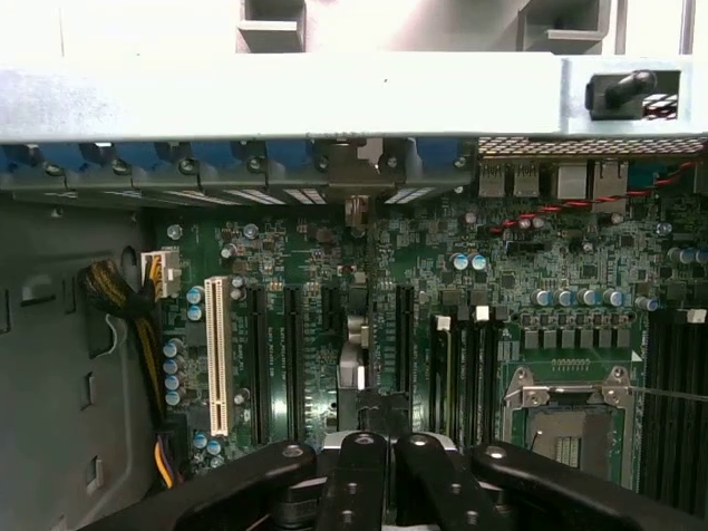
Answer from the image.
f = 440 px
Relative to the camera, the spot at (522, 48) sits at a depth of 24 cm.
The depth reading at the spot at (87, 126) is 9 cm.
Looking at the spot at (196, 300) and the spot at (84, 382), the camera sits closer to the spot at (84, 382).
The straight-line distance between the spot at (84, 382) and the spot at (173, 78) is 15 cm.
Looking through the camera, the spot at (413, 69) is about 9 cm away.
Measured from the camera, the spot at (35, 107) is 9 cm away.
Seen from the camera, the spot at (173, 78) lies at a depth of 9 cm.
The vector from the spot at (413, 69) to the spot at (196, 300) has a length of 19 cm.
